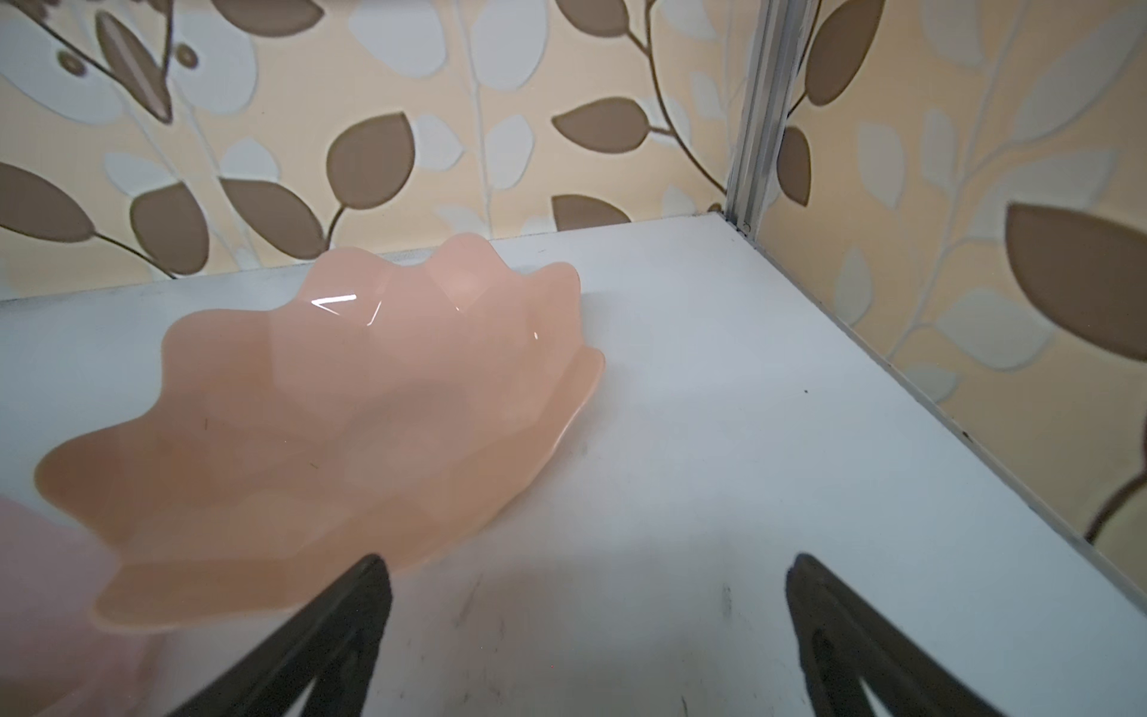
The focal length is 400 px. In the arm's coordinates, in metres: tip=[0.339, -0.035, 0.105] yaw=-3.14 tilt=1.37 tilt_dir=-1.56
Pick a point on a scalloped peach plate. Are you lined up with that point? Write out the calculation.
Scalloped peach plate: at (352, 422)
Going straight down, the gripper lands at: (590, 702)
Offset right in the picture ~ -0.151 m
Offset up in the picture ~ 0.135 m
Picture right, in the arm's axes = (cos(yaw), sin(yaw)) = (cos(-3.14), sin(-3.14)) = (-1.000, -0.002)
Picture up, in the arm's axes = (-sin(yaw), cos(yaw)) = (0.002, -1.000)
Move = offset right * picture right + offset up * picture up = -0.151 * (-1.000, -0.002) + 0.135 * (0.002, -1.000) = (0.151, -0.135) m
New position = tip + move = (0.339, -0.035) + (0.151, -0.135) = (0.490, -0.170) m
Length of the move = sqrt(0.151**2 + (-0.135)**2) = 0.203 m
Lined up (within 0.02 m)? 0.203 >= 0.02, so no
